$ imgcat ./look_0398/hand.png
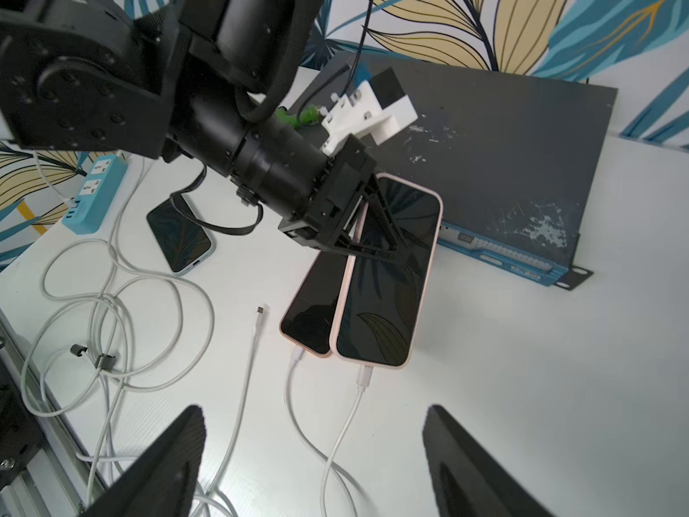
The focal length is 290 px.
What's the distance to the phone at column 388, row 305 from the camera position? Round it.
about 26 centimetres
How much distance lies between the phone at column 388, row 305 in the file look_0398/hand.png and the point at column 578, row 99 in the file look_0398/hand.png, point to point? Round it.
about 41 centimetres
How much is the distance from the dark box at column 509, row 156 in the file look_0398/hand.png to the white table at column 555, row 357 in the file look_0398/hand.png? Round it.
about 23 centimetres
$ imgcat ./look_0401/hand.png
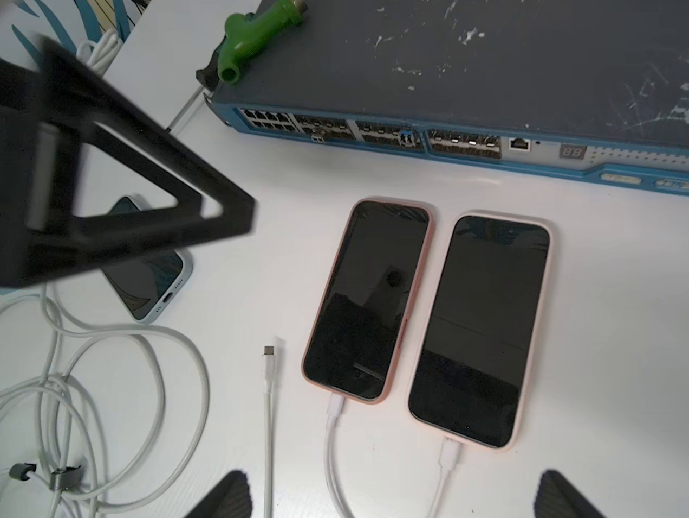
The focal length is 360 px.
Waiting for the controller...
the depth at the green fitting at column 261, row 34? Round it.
about 38 centimetres
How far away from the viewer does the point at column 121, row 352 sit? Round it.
about 39 centimetres
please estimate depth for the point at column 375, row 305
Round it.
about 28 centimetres
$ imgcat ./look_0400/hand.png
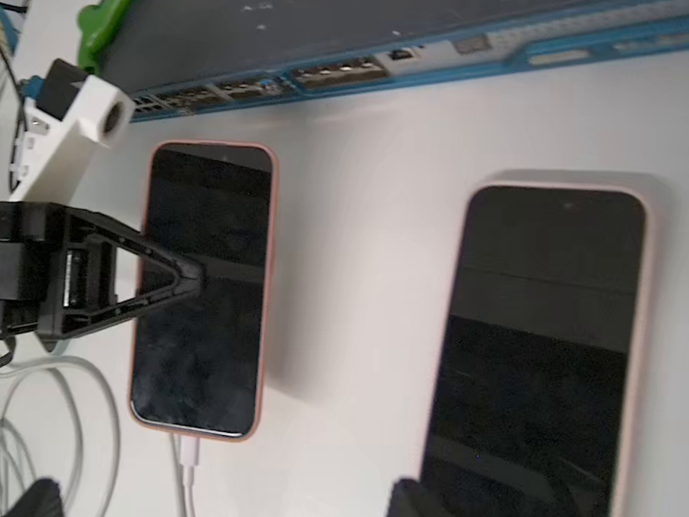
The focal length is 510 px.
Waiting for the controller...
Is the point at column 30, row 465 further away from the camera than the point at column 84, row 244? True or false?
true
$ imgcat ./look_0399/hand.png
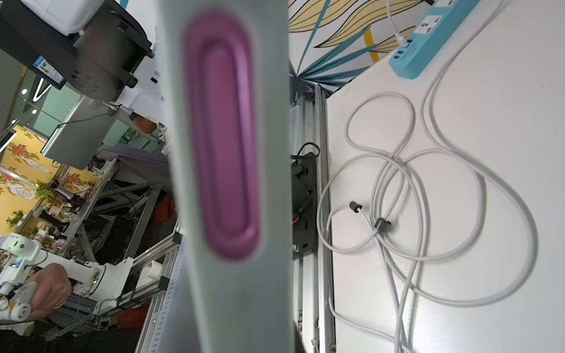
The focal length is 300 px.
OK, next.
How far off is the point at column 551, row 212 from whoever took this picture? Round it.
about 29 centimetres
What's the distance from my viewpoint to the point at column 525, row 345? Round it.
about 26 centimetres
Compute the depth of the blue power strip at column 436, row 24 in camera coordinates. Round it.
about 48 centimetres
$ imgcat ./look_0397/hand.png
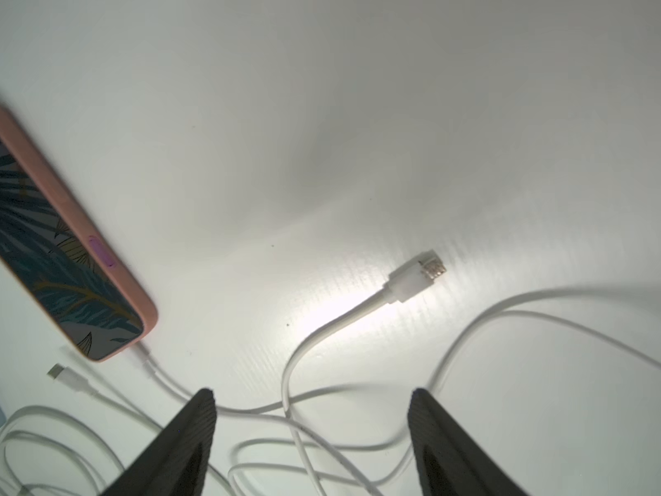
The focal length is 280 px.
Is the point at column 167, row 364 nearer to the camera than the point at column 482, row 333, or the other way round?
the point at column 482, row 333
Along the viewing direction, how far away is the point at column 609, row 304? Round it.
about 12 centimetres
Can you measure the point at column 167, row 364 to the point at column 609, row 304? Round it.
about 24 centimetres
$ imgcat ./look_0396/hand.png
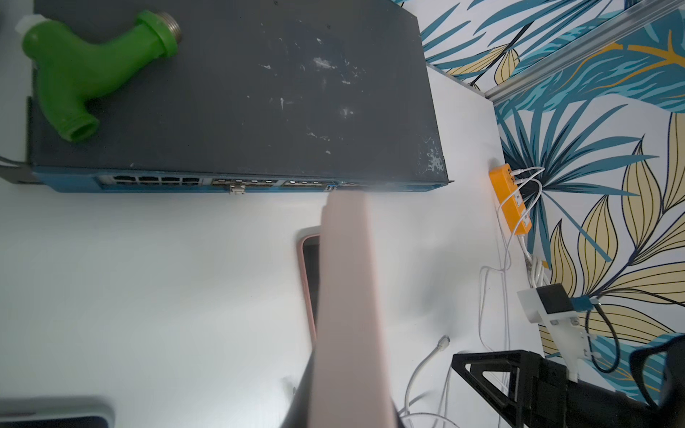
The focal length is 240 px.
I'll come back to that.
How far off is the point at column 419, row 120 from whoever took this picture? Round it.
about 37 centimetres
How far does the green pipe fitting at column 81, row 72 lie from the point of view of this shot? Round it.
about 14 centimetres
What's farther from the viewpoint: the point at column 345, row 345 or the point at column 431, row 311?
the point at column 431, row 311
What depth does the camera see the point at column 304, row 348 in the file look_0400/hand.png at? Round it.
about 31 centimetres
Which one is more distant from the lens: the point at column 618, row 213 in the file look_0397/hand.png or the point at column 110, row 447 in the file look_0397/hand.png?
the point at column 110, row 447 in the file look_0397/hand.png
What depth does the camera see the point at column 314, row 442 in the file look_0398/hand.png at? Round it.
about 30 centimetres
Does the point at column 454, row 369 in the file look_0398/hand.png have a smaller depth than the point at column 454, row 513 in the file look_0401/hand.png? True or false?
false
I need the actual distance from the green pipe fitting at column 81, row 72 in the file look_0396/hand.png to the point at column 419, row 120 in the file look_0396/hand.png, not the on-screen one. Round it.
about 36 centimetres
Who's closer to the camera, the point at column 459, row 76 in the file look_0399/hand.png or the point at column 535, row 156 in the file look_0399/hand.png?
the point at column 535, row 156 in the file look_0399/hand.png
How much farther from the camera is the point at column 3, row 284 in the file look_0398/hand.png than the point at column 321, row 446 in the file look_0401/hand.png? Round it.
17 centimetres
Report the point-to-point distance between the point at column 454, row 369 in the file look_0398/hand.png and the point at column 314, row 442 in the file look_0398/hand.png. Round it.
about 17 centimetres
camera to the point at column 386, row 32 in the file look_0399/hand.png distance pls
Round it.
about 63 centimetres
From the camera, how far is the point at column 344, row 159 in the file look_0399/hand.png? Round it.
about 53 centimetres
